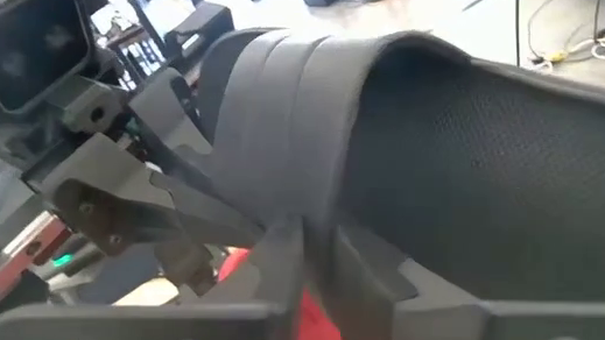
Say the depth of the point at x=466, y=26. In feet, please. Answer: 10.5
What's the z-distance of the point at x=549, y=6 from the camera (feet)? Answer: 9.8
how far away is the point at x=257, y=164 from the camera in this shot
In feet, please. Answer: 0.4
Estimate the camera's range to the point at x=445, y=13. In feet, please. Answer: 11.3
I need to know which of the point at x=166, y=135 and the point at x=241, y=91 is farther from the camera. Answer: point at x=166, y=135
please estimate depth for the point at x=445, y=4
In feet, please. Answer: 11.8
